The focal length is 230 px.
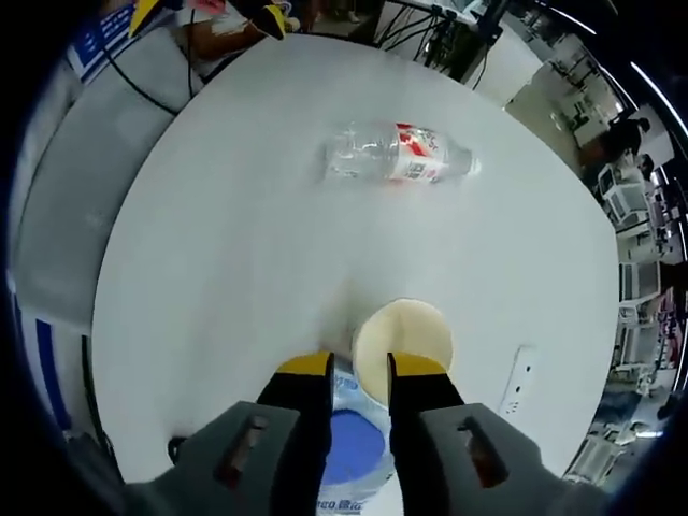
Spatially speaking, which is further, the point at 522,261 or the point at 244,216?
the point at 522,261

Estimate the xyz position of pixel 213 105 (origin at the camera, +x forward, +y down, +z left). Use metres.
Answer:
(0.227, -0.207, 0.204)

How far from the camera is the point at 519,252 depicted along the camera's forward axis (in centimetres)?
25.5

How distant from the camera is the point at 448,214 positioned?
0.800ft

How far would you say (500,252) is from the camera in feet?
0.812

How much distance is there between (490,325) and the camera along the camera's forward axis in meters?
0.223

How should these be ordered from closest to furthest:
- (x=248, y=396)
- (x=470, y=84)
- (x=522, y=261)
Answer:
(x=248, y=396), (x=522, y=261), (x=470, y=84)

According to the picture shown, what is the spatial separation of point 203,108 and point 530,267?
1.720 feet

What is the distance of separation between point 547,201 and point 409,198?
11.84 inches

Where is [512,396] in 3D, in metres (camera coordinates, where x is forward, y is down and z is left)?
(0.207, 0.200, -0.214)

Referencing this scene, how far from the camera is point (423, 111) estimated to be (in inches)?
11.03

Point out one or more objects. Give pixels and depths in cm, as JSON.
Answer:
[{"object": "cup", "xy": [403, 342], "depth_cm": 12.4}]

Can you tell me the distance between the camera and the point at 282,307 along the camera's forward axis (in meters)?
0.192

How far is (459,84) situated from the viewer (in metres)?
0.327

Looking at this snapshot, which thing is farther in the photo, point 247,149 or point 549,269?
point 549,269

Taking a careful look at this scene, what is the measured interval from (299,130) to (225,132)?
9.7 centimetres

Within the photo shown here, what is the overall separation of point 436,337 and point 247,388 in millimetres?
176

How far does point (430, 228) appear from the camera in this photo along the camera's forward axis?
0.235 m
